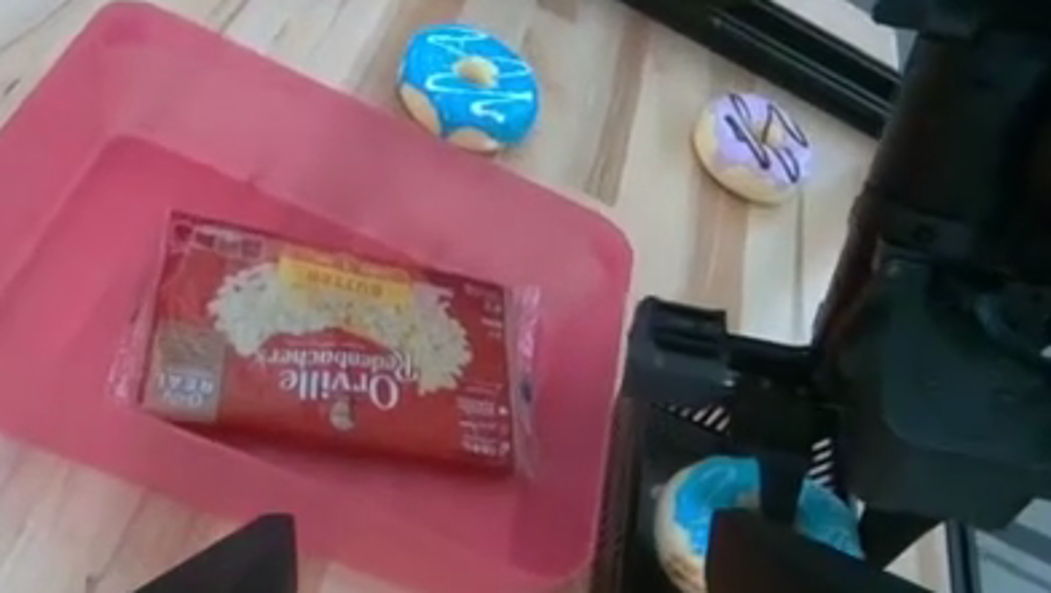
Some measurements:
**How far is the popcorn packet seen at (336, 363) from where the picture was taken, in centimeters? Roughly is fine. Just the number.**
37

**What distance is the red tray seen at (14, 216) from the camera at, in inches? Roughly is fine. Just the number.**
13

